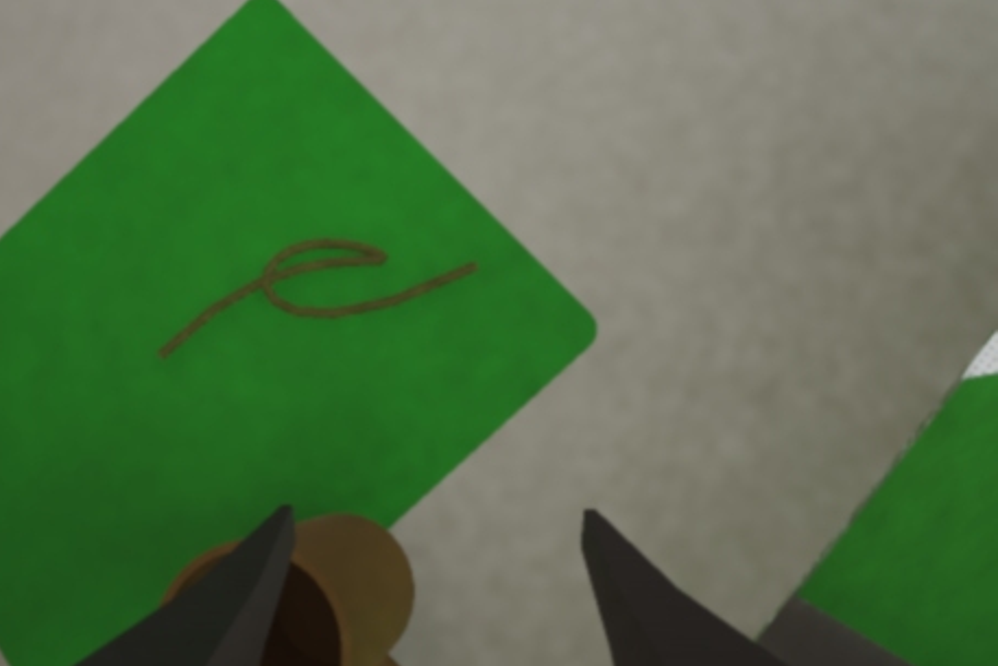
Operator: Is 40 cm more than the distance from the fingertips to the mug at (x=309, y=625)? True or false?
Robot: True
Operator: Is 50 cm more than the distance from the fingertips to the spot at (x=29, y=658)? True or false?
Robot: True
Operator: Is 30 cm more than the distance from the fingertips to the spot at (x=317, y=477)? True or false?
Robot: True
